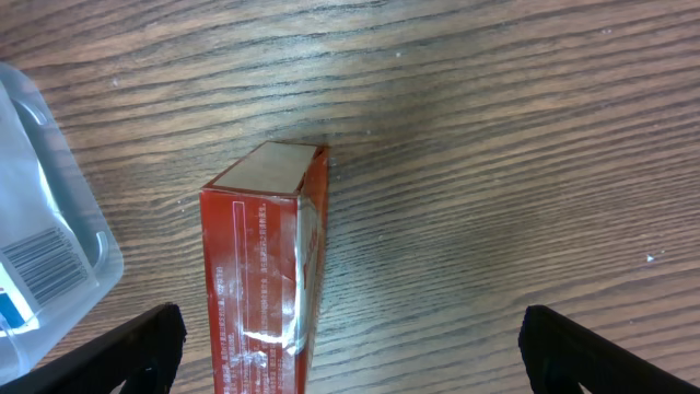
gripper aim correction toward the red box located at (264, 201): Left: 0.8 inches, up: 1.4 inches.
